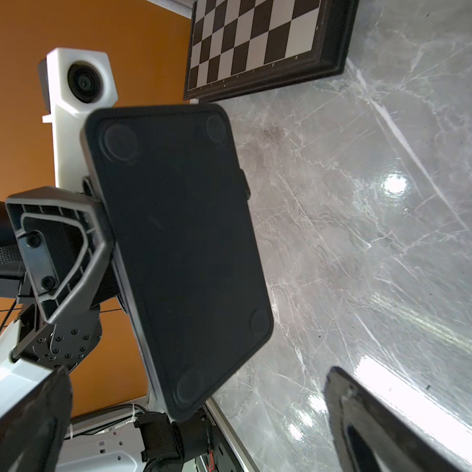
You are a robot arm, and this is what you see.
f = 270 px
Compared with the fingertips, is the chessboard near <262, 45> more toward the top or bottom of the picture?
top
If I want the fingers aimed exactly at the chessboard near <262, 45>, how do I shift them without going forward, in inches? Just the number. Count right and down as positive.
+3.0, -5.2
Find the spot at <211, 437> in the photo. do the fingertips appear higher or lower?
higher
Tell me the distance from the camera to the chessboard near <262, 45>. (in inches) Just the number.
13.0
